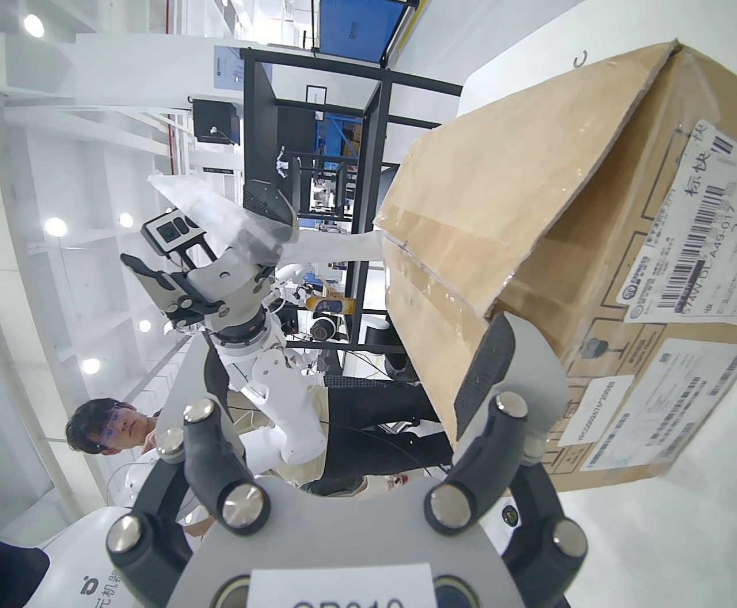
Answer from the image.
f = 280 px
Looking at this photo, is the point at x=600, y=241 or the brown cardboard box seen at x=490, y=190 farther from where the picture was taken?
brown cardboard box seen at x=490, y=190
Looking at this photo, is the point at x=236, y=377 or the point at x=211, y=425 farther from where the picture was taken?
point at x=236, y=377
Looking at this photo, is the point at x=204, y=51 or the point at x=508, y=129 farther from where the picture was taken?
point at x=204, y=51
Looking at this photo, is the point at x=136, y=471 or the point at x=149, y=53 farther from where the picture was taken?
point at x=149, y=53
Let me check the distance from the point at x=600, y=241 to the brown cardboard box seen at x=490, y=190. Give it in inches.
2.2
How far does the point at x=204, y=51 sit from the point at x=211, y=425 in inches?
170.5
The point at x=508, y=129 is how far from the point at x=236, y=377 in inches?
14.7
